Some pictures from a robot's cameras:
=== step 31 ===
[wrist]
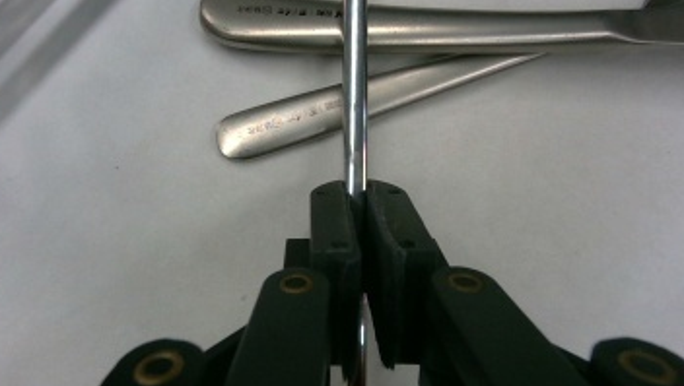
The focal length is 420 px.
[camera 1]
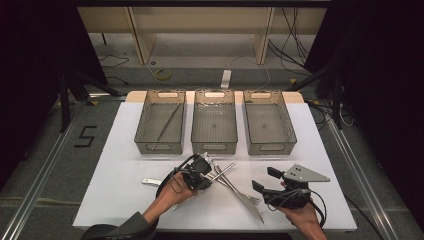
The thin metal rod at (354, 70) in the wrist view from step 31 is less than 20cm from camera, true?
Yes
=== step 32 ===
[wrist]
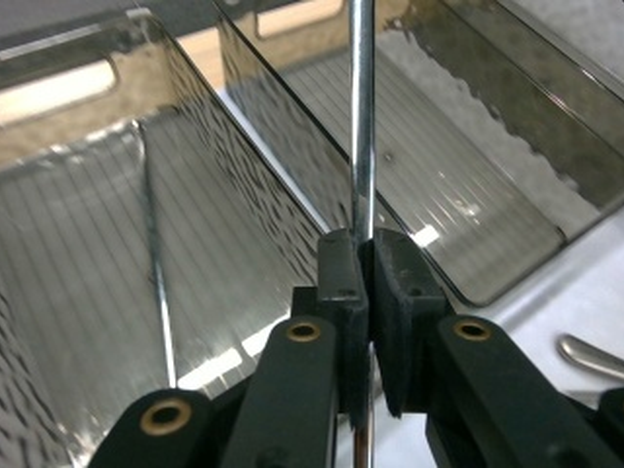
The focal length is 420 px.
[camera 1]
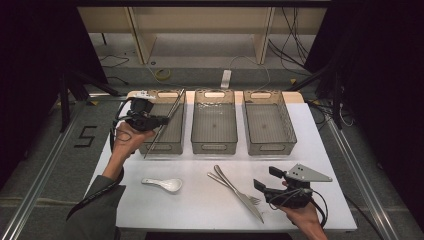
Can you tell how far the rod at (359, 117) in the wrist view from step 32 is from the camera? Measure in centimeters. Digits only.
9.3
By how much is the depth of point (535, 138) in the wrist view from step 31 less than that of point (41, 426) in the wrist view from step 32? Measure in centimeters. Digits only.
7.8
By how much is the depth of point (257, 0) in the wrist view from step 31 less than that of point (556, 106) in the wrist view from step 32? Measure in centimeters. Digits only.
15.5
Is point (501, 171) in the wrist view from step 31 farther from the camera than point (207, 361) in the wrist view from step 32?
No
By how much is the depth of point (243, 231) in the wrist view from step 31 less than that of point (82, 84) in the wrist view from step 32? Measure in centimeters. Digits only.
16.9
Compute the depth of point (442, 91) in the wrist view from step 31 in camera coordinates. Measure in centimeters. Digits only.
11.9
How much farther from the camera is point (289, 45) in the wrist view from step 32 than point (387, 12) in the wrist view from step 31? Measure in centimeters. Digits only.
24.2
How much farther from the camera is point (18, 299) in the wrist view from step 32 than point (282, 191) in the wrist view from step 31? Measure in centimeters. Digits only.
13.5
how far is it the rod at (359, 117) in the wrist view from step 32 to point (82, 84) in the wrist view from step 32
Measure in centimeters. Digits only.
25.5
